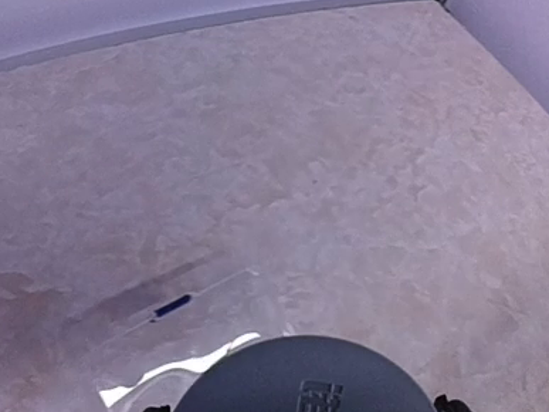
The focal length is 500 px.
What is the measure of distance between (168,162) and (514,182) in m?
0.36

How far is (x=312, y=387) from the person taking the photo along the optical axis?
0.08 metres

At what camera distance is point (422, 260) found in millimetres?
408

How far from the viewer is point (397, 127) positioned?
19.61 inches

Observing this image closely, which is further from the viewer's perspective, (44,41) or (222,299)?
(44,41)

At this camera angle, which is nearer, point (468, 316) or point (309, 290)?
point (309, 290)

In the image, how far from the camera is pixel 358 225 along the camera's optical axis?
1.349ft

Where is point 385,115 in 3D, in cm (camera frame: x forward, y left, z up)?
(50.3, -11.4, 9.3)

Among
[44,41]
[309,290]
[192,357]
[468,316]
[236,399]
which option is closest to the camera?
[236,399]

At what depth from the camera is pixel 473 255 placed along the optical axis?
0.43m

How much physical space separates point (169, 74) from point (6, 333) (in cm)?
27.2

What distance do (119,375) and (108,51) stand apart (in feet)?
0.98

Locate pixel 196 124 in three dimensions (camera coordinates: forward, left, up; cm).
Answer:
(42.5, 6.7, 7.0)

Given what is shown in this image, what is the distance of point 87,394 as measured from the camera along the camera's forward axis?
0.28 meters

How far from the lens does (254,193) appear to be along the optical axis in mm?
401

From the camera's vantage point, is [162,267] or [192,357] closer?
[192,357]

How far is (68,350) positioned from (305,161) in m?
0.25

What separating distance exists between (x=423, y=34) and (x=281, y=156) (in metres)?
0.33

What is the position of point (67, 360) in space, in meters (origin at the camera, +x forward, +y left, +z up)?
(0.286, 0.129, -0.097)

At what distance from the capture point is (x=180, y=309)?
32.8 cm

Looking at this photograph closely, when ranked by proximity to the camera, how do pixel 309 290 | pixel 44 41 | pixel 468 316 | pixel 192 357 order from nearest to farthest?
1. pixel 192 357
2. pixel 309 290
3. pixel 468 316
4. pixel 44 41

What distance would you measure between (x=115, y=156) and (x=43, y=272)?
0.11 metres

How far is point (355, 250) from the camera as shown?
0.40 meters
